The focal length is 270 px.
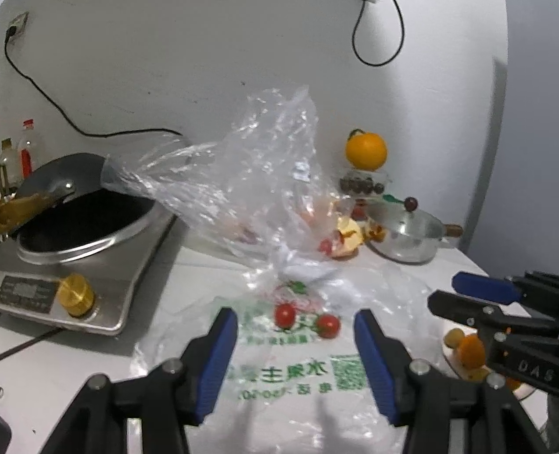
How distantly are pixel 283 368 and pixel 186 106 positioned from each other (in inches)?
22.68

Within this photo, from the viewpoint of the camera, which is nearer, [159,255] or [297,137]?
[297,137]

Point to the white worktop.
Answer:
(76, 368)

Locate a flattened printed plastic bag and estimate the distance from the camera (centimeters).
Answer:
(295, 377), 24.3 centimeters

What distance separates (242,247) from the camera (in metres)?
0.414

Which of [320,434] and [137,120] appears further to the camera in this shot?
[137,120]

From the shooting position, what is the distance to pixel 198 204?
0.413 meters

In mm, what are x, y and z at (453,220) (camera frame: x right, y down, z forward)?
(636, -34, 841)

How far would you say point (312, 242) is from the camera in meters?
0.415

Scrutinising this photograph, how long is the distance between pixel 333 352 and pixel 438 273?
287mm

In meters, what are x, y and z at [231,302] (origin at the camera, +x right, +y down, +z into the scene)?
(-0.056, 0.088, 0.301)

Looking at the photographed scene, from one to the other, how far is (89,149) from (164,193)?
14.39 inches

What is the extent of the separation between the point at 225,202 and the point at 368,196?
35.6cm

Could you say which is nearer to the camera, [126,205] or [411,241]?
[126,205]

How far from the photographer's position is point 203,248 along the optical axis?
46.4cm

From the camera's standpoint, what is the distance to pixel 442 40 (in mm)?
555

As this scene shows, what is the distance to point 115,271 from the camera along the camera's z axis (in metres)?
0.256

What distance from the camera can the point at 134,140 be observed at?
563 millimetres

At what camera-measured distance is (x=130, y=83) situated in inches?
19.83
